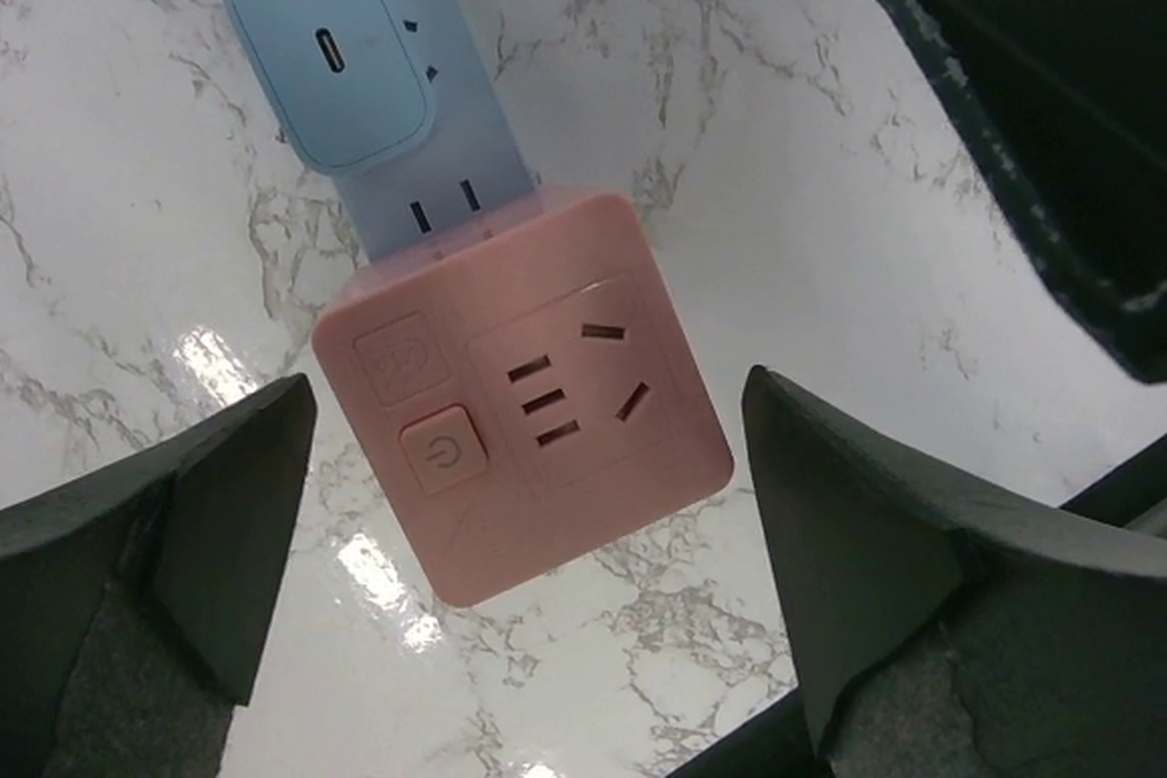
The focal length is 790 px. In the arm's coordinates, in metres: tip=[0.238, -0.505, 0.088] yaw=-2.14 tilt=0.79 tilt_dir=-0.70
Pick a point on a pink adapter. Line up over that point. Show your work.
Pink adapter: at (523, 416)
Going straight down, the gripper lands at: (524, 395)
Offset right in the picture ≈ -0.002 m
Offset up in the picture ≈ -0.001 m
Picture right, in the arm's axes = (cos(yaw), sin(yaw)) = (cos(-2.14), sin(-2.14)) = (-0.539, -0.842)
Picture up, in the arm's axes = (-sin(yaw), cos(yaw)) = (0.842, -0.539)
Move = offset right × picture right + offset up × picture up = -0.002 × (-0.539, -0.842) + (-0.001) × (0.842, -0.539) = (0.000, 0.002) m
Goal = tip + move = (0.238, -0.505) + (0.000, 0.002) = (0.238, -0.503) m
Distance to move = √(0.000² + 0.002²) = 0.002 m
Lined up before moving (within 0.02 m)? 0.002 < 0.02, so yes
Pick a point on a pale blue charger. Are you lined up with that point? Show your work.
Pale blue charger: at (331, 49)
Going straight down, the gripper lands at: (524, 395)
Offset right in the picture ≈ -0.034 m
Offset up in the picture ≈ 0.063 m
Picture right, in the arm's axes = (cos(yaw), sin(yaw)) = (cos(-2.14), sin(-2.14)) = (-0.539, -0.842)
Picture up, in the arm's axes = (-sin(yaw), cos(yaw)) = (0.842, -0.539)
Move = offset right × picture right + offset up × picture up = -0.034 × (-0.539, -0.842) + 0.063 × (0.842, -0.539) = (0.071, -0.005) m
Goal = tip + move = (0.238, -0.505) + (0.071, -0.005) = (0.309, -0.510) m
Distance to move = √(0.071² + (-0.005)²) = 0.071 m
Lined up (within 0.02 m)? 0.071 ≥ 0.02, so no
